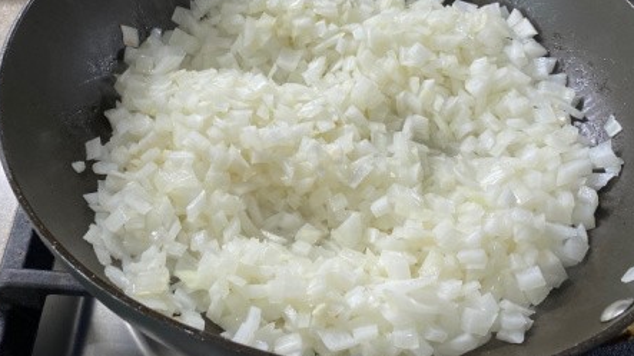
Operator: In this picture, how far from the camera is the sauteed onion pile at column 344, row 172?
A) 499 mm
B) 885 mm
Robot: A)
